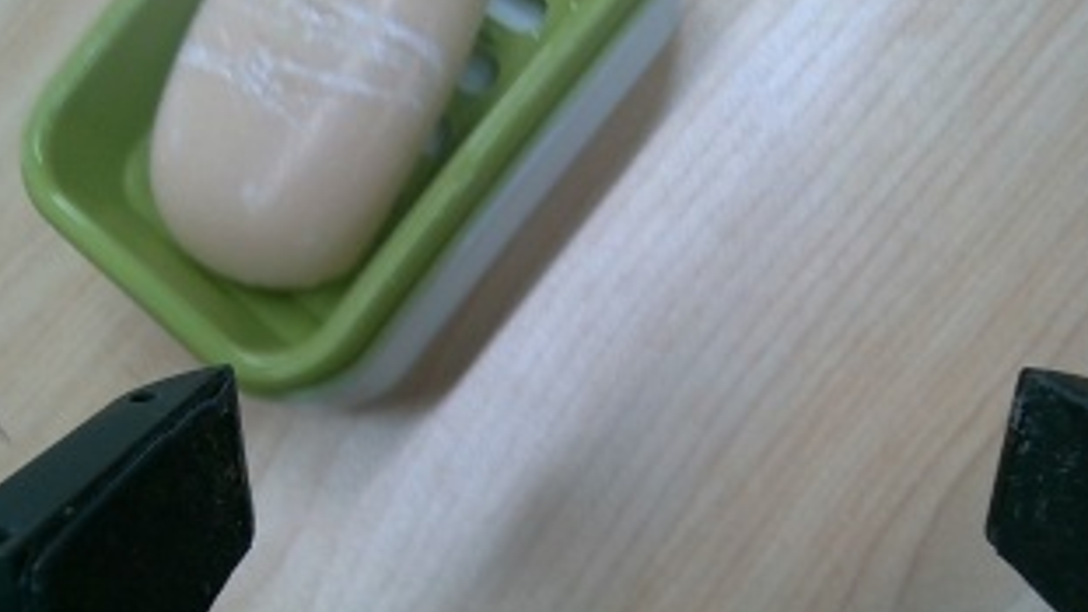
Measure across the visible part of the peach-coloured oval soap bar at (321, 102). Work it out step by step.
True size ≈ 5.3 cm
Opposite edges: (188, 41), (420, 148)
Apparent size = √((420 − 188)² + (148 − 41)²) = 255 px
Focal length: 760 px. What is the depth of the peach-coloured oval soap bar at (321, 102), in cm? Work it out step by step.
Distance from the camera = focal length × true size ÷ apparent size = 760 × 5.3 ÷ 255 = 15.8 cm
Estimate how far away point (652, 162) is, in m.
0.169
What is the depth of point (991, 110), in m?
0.157
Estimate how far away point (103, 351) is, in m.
0.189
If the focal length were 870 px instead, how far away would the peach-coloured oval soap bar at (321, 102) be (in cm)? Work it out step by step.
Distance from the camera = focal length × true size ÷ apparent size = 870 × 5.3 ÷ 255 = 18.1 cm
